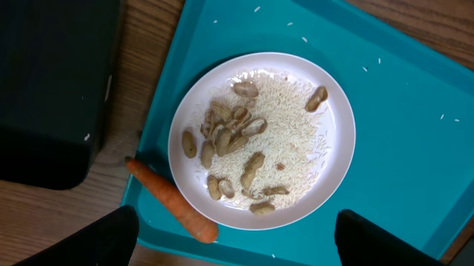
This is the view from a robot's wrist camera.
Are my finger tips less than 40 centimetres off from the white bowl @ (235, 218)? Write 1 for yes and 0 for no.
1
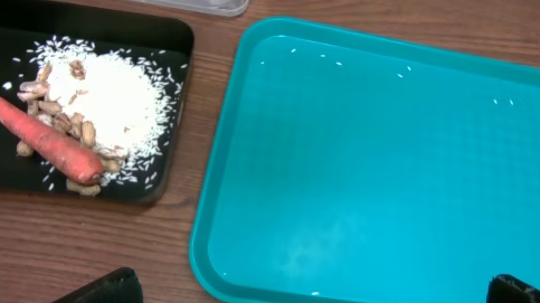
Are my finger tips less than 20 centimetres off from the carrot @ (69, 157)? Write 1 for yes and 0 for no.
0
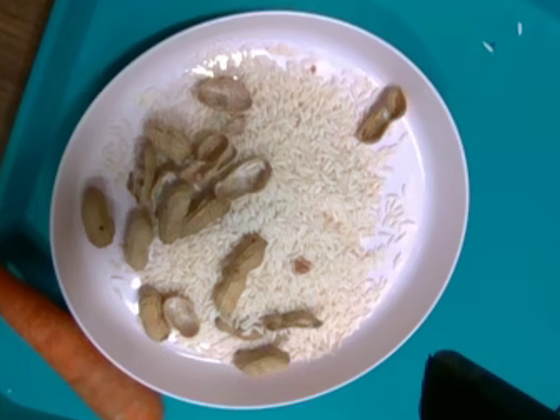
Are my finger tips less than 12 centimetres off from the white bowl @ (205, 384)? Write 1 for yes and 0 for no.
0
